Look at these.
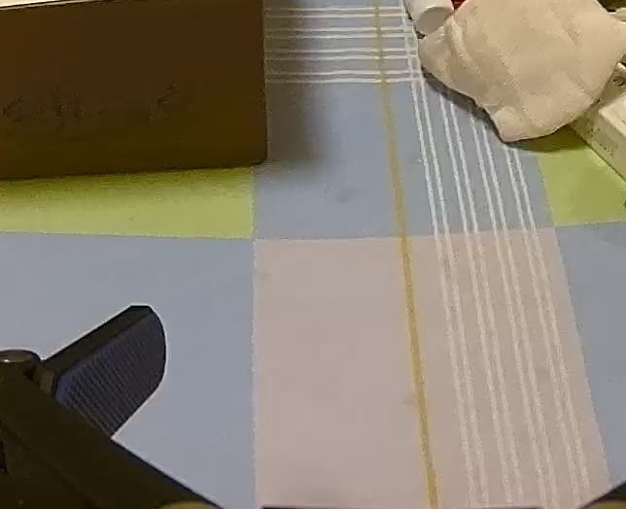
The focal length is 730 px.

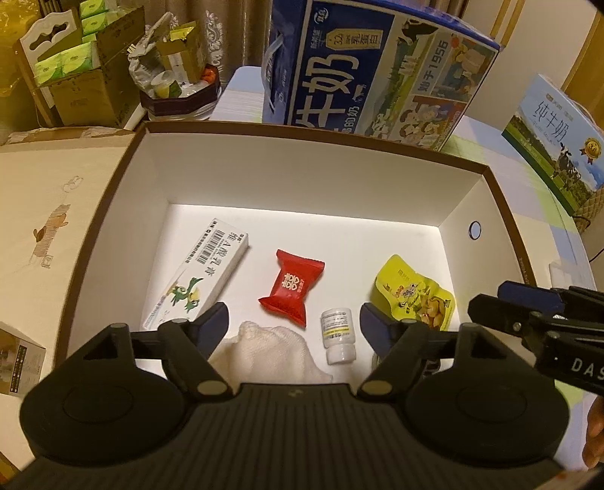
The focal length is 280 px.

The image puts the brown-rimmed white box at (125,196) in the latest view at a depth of 7 inches.
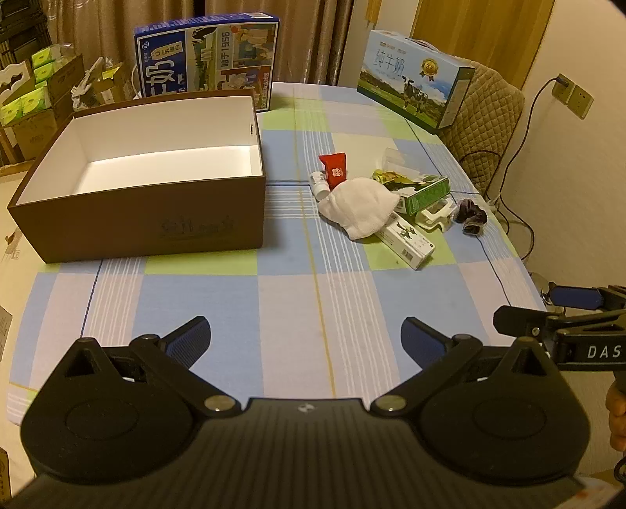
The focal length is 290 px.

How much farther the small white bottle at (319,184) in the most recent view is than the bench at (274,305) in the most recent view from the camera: 5 inches.
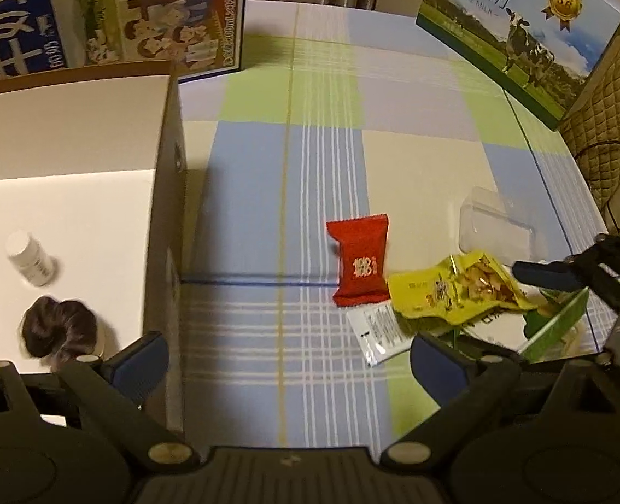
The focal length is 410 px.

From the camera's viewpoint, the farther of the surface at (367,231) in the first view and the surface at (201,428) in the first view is the surface at (367,231) in the first view.
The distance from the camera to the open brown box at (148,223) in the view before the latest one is 12 inches.
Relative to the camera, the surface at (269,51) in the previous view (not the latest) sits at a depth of 19 inches.
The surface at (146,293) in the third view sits 12 inches from the camera.
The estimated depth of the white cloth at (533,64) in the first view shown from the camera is 13 inches.
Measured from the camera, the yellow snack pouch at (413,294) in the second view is 10 inches away.
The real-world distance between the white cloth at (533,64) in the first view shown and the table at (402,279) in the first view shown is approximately 5 inches.
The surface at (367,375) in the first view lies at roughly 12 inches from the camera.
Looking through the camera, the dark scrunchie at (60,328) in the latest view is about 9 inches away.
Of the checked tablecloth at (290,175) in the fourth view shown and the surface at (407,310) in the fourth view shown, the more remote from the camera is the checked tablecloth at (290,175) in the fourth view shown.
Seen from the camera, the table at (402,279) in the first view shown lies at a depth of 13 inches.
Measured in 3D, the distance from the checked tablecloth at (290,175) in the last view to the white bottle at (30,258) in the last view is 9 inches.
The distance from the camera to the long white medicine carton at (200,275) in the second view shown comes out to 9 inches.
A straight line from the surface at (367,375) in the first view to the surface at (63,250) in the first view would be 6 inches long.
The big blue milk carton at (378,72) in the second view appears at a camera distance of 10 inches.
